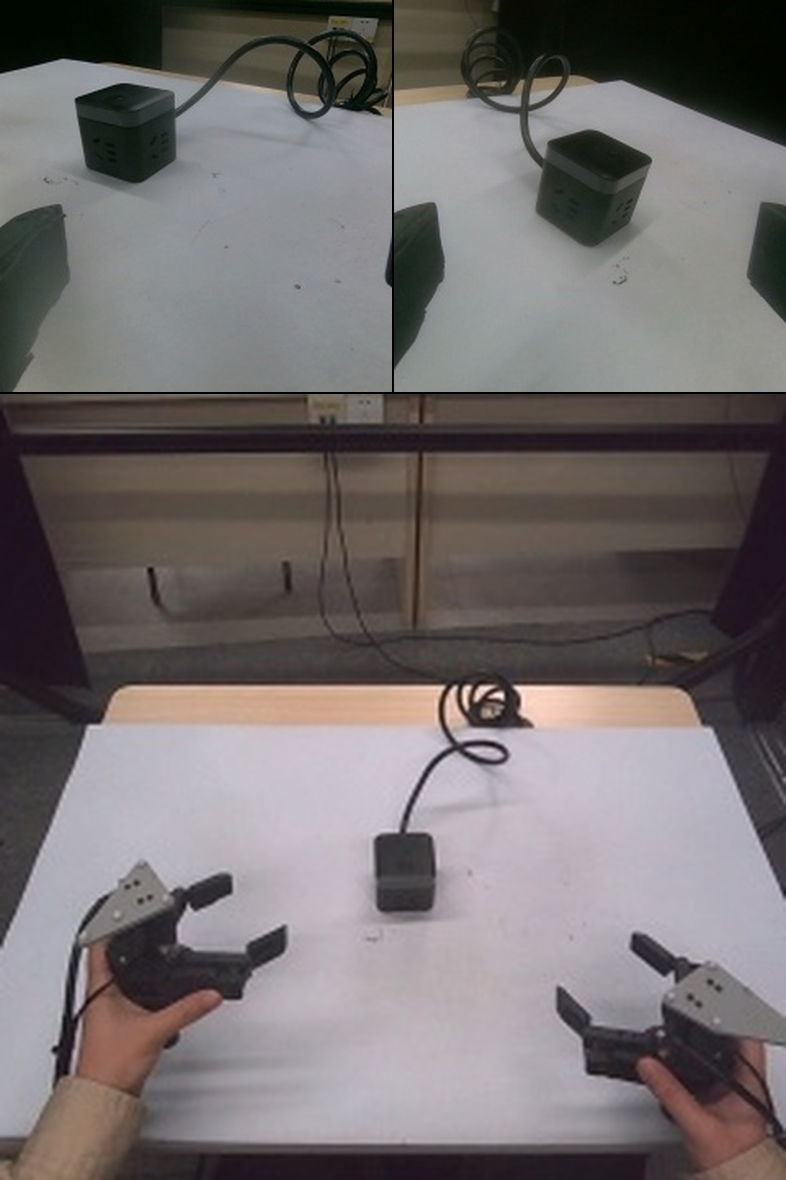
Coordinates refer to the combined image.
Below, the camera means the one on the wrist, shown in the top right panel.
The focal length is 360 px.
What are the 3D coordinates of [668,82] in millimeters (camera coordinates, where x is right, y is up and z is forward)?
(181, 263, 839)

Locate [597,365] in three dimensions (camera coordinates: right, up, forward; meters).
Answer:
(0.003, -0.084, 0.176)

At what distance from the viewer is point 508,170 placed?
0.309 meters

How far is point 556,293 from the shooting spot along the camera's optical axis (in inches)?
8.19

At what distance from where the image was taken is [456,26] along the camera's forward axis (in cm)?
152.7

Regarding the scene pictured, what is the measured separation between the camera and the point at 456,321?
6.89 inches

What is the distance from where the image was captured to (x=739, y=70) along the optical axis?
699 millimetres

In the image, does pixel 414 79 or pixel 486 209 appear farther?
pixel 414 79

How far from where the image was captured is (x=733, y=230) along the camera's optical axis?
315mm

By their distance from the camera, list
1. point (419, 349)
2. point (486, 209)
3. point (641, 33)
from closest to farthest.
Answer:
point (419, 349) < point (486, 209) < point (641, 33)

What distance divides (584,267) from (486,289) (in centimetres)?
6.6

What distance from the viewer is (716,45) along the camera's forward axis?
73.2 cm

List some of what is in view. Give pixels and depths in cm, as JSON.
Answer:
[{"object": "cube", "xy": [590, 185], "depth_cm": 22.6}]

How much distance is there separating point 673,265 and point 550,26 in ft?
4.022

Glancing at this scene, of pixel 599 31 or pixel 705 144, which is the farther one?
pixel 599 31

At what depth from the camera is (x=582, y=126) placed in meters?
0.438

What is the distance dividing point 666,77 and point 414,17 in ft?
3.628

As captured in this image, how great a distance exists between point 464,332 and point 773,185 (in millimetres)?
373
